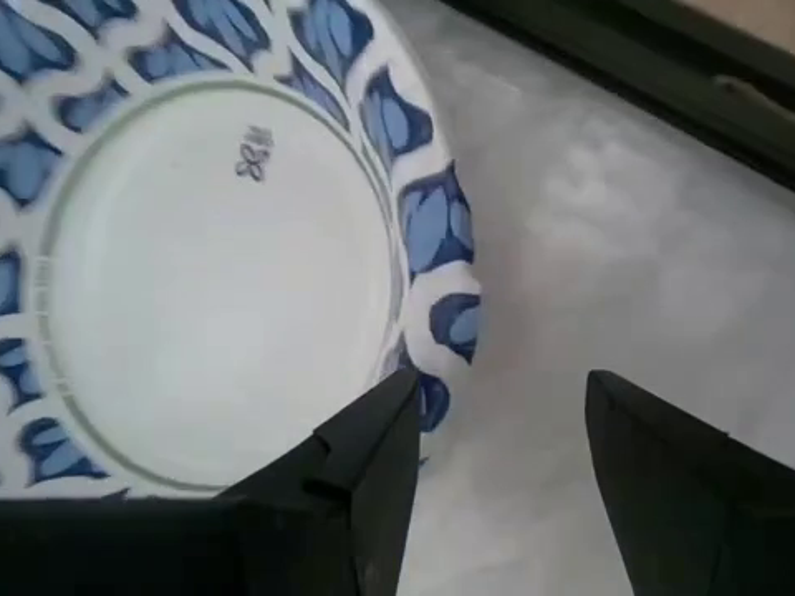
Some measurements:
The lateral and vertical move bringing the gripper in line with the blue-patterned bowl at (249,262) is 8.0 centimetres to the left and 0.4 centimetres up.
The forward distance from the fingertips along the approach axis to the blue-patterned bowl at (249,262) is 8.2 centimetres.
